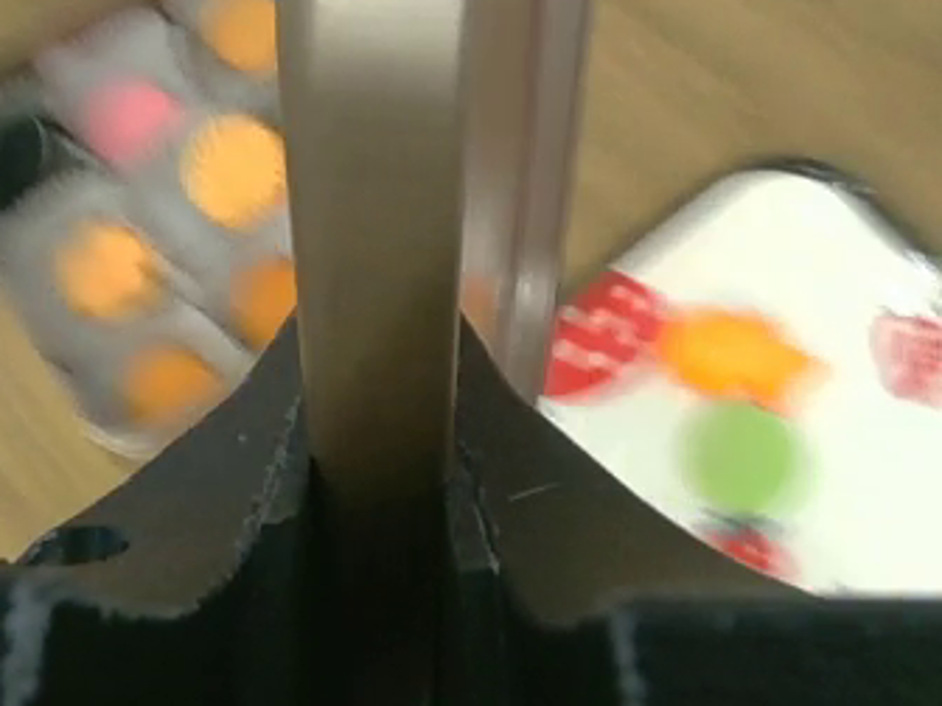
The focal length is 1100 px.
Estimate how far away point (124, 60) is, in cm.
51.9
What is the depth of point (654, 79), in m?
0.536
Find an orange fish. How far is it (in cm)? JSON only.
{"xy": [735, 357], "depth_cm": 46.2}
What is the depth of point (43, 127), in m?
0.498
